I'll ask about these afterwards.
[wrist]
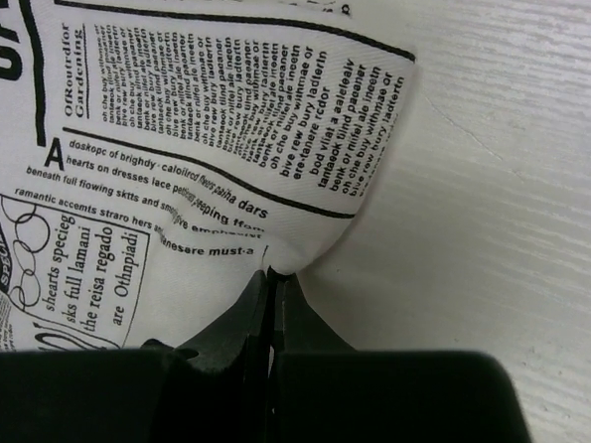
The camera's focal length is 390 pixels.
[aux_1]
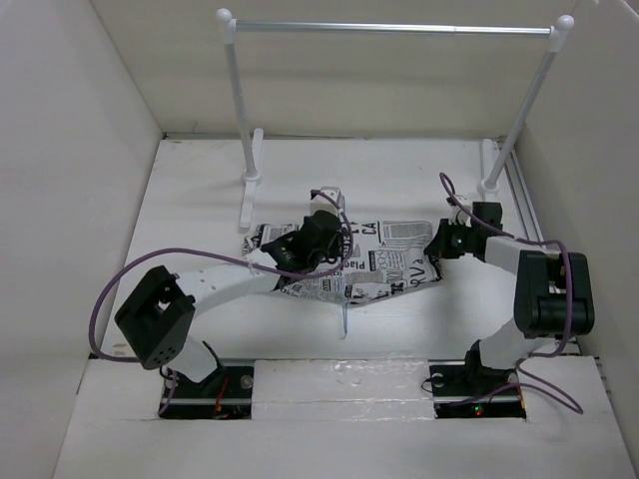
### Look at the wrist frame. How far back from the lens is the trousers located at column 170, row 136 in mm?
153

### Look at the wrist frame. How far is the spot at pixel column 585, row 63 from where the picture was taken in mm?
109

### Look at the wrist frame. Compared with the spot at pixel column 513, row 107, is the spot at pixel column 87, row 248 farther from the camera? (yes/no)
yes

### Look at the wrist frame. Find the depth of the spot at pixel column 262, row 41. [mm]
131

